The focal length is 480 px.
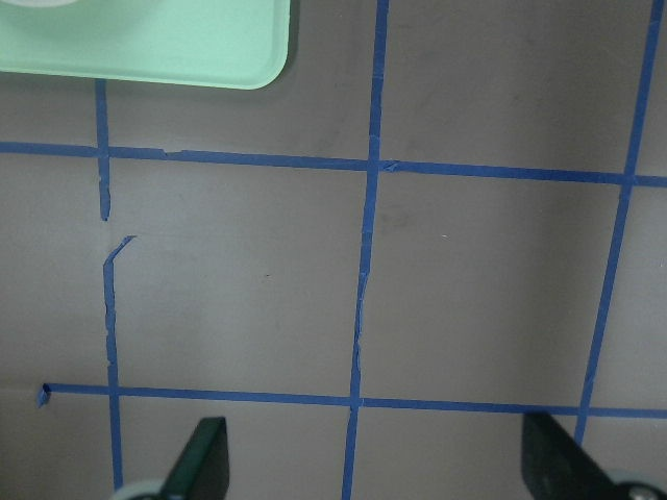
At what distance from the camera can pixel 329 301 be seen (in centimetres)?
46.6

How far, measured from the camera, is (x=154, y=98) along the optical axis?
422mm

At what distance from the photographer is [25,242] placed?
450 millimetres

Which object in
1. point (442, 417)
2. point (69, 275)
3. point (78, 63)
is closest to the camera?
point (78, 63)

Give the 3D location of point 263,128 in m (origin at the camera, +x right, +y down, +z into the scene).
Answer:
(-0.064, -0.109, 0.429)

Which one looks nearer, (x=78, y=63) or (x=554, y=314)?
(x=78, y=63)

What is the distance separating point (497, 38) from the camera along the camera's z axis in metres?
0.414

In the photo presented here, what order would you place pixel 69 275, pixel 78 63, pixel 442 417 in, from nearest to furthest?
pixel 78 63 < pixel 69 275 < pixel 442 417

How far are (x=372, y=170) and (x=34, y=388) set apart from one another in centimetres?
39.8

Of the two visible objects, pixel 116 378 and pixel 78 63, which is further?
pixel 116 378

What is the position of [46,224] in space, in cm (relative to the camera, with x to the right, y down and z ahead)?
(-26.7, -2.5, 44.6)

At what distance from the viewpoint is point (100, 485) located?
0.509m

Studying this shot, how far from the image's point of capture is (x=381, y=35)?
0.412 m

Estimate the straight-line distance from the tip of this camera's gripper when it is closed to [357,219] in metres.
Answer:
0.301

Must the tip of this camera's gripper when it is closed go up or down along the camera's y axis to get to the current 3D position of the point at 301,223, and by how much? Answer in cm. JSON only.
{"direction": "up", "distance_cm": 8.4}

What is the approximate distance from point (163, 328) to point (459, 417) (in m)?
0.310

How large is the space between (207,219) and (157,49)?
0.151 meters

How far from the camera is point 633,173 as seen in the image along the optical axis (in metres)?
0.442

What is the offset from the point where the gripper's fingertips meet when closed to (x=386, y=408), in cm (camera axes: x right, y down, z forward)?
(4.0, 10.3, 33.2)

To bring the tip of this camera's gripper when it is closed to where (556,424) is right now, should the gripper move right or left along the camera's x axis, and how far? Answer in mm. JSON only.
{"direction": "right", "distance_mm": 49}

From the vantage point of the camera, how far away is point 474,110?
16.83 inches

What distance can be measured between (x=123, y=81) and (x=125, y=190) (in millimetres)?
94

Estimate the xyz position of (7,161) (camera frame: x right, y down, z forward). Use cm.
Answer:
(-29.4, -8.1, 43.3)

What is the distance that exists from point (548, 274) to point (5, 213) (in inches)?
20.12

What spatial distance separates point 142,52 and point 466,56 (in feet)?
0.911

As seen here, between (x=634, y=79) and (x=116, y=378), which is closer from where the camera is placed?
(x=634, y=79)

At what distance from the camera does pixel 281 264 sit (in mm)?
457
